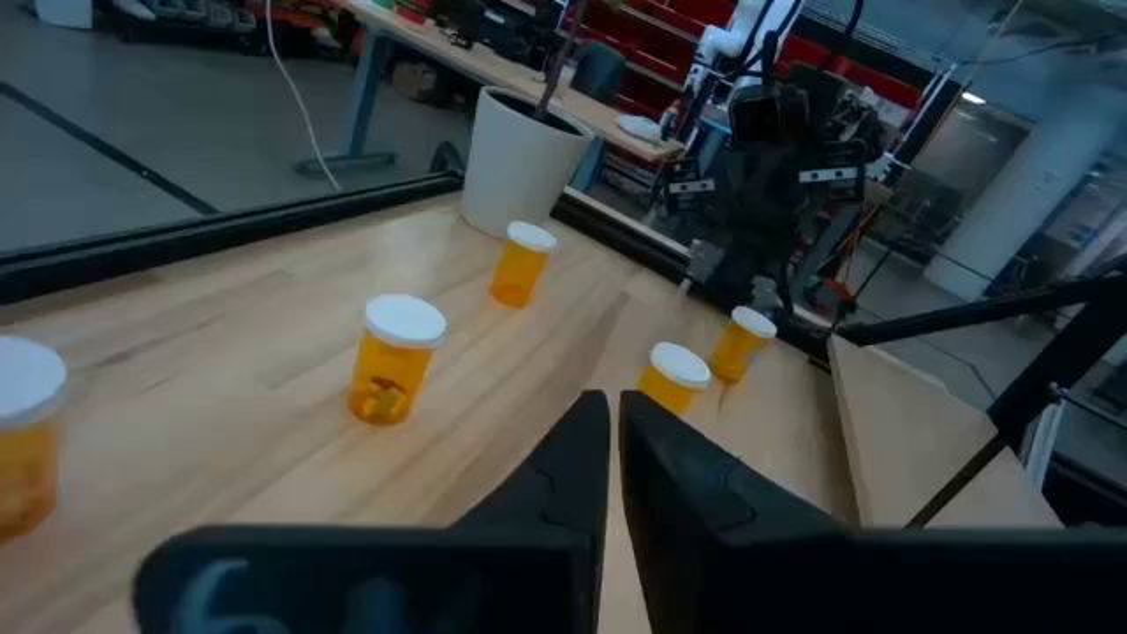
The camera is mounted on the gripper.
(1) Looking at this image, is the white pot located at (525, 155) too wide for a gripper whose fingers open to 19 centimetres? Return JSON.
Solution: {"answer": false}
(2) Looking at the picture, would you say the white cap located at (32, 370) is left or right of the white pot located at (525, 155)? Return JSON.
Solution: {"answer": "left"}
(3) For reaching the white pot located at (525, 155), does the white cap located at (32, 370) go up or down in the picture? Return JSON.
Solution: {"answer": "up"}
(4) The white cap located at (32, 370) is staying where it is; to get the white pot located at (525, 155) there, must it go farther from the camera or closer to it? Return JSON.
Solution: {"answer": "closer"}
